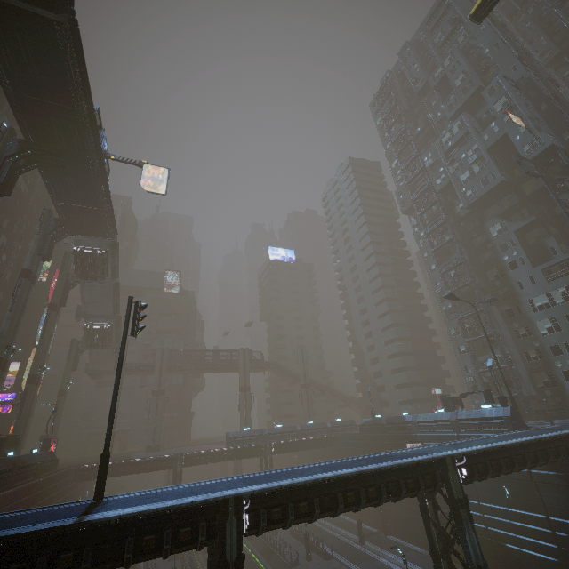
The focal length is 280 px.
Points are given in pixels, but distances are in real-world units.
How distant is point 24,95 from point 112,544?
95.8 feet

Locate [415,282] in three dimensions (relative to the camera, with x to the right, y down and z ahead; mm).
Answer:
(31718, -538, 68812)

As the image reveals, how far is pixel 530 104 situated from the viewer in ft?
128

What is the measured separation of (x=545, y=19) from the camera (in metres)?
61.0

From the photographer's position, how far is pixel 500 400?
96.9 ft

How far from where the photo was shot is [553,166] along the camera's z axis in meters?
36.8

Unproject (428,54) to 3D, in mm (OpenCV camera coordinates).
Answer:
(29303, -46904, 58062)

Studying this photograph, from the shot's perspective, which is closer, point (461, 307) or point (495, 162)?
point (495, 162)

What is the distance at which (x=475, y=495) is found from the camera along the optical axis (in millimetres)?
28547

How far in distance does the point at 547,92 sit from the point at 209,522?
5863 centimetres

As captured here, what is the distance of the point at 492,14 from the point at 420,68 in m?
14.7

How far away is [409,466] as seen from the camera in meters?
16.2

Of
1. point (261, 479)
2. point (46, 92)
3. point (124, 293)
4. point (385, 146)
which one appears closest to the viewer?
point (261, 479)

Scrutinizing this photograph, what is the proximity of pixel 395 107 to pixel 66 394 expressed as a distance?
82994 millimetres

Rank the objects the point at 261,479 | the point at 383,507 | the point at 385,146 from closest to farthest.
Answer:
1. the point at 261,479
2. the point at 383,507
3. the point at 385,146

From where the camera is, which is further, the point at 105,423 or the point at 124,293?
the point at 124,293

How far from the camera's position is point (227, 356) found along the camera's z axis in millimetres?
67500

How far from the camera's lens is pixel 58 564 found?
9906mm

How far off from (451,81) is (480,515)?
209 ft

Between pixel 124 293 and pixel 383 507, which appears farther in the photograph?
pixel 124 293

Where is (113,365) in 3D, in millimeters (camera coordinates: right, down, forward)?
(-31695, 15065, 52688)

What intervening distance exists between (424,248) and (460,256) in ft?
33.4

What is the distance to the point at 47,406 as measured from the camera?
65.9 meters
